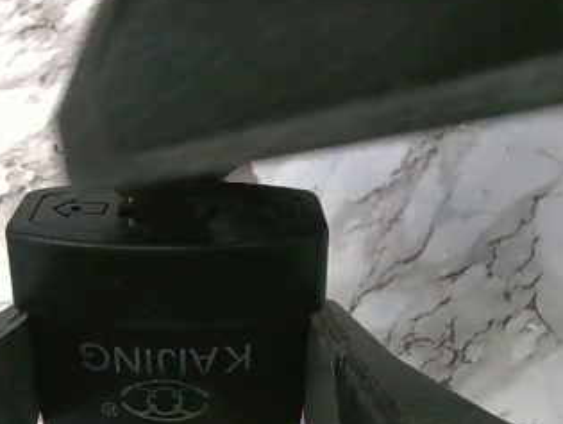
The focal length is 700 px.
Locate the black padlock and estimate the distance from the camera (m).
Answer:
[165, 326], 0.120 m

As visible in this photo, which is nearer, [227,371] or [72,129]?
[72,129]

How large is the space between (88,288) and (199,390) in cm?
2.7

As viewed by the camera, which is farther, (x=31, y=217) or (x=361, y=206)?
(x=361, y=206)

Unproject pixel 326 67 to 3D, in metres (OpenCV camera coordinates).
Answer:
(0.005, -0.016, 0.078)

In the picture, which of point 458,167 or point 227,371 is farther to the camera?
point 458,167

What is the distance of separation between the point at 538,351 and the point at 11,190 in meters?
0.231

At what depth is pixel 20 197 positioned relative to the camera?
1.026 ft

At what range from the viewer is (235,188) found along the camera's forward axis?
0.131 m

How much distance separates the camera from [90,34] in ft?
0.319

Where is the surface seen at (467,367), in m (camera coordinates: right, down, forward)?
(0.066, 0.056, 0.259)

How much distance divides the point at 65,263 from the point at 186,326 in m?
0.023

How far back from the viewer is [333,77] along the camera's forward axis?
77 millimetres

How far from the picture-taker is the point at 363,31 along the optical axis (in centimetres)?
7.5

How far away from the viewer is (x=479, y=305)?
10.37 inches

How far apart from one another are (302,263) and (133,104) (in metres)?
0.043

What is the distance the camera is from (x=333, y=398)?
10.9 cm

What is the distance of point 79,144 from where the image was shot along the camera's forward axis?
0.330ft
